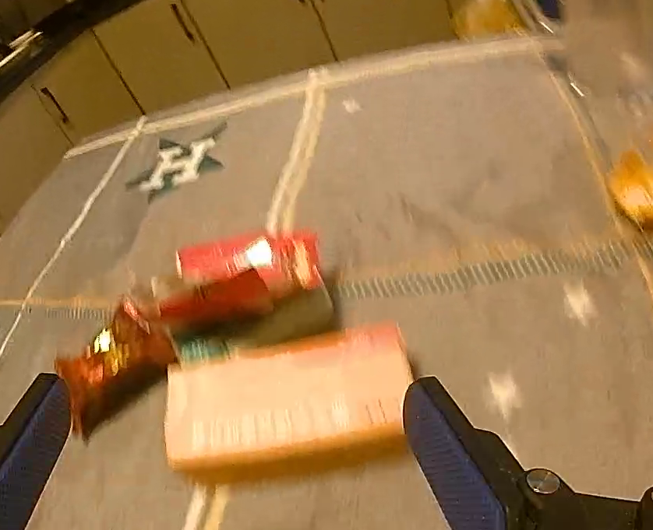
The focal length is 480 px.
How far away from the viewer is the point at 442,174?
0.29m

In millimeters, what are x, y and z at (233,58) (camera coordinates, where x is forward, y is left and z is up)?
(1374, 273, 646)

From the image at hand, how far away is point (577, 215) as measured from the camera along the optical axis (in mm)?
234

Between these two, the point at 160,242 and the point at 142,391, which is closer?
the point at 142,391

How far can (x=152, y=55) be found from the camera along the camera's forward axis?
1380 mm

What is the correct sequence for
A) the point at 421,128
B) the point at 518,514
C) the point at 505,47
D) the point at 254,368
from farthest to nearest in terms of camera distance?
the point at 505,47
the point at 421,128
the point at 254,368
the point at 518,514

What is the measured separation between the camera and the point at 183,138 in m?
0.44

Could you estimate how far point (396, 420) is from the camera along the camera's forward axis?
169mm

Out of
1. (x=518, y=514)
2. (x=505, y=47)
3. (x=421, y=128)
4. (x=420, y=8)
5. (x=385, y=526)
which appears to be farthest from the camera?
(x=420, y=8)

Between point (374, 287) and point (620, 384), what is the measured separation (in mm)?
133

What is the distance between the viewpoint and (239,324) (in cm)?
22.7

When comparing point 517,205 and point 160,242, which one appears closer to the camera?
point 517,205

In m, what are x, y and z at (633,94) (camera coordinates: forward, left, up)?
(0.273, -0.225, 0.115)

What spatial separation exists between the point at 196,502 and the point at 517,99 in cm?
32.7

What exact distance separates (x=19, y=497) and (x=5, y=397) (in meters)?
0.26

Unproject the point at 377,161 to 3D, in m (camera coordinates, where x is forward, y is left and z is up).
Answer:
(0.317, -0.036, 0.069)

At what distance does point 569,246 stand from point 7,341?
38.3cm

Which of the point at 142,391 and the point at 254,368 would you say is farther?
the point at 142,391

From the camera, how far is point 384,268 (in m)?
0.25

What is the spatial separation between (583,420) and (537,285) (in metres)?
0.07

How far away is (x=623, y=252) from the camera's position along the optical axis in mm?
208

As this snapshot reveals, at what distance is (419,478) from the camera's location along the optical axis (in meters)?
0.17

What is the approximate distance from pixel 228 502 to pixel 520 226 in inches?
7.77
